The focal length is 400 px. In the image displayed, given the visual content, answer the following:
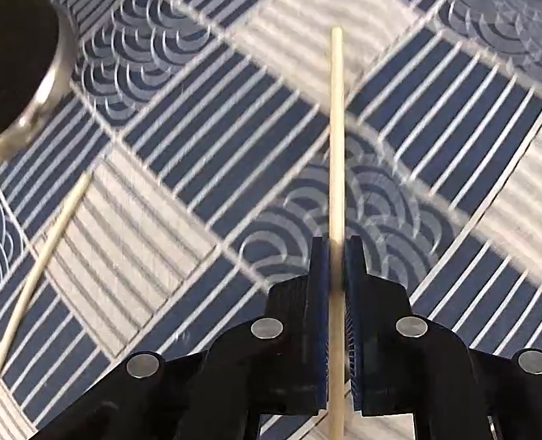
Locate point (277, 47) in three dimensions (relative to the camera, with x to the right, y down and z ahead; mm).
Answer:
(2, -82, 180)

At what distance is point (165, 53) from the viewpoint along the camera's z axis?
190 mm

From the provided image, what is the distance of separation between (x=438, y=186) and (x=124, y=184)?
14.1 cm

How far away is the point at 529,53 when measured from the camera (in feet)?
0.514

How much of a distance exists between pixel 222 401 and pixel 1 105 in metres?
0.196

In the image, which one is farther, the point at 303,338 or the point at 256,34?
the point at 256,34

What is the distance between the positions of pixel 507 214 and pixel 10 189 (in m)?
0.251

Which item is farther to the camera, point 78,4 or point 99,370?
point 78,4

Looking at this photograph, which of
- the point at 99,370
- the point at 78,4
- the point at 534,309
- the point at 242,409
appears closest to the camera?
the point at 242,409

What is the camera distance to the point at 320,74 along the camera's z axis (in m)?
0.173

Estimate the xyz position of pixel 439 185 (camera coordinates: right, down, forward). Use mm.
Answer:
(70, -13, 155)

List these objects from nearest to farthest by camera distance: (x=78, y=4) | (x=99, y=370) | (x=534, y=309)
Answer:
1. (x=534, y=309)
2. (x=99, y=370)
3. (x=78, y=4)

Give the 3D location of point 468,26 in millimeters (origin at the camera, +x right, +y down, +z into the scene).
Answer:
(97, -94, 164)

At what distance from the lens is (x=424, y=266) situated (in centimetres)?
15.1

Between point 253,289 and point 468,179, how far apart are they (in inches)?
3.95

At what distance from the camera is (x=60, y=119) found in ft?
0.638

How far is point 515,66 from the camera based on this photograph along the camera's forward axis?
0.515 ft

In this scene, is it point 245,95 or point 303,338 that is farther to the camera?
point 245,95

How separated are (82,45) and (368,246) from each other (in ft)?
0.635

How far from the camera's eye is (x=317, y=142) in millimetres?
168

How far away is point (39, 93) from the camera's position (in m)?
0.189

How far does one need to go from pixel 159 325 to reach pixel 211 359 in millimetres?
105

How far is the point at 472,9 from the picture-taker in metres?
0.165
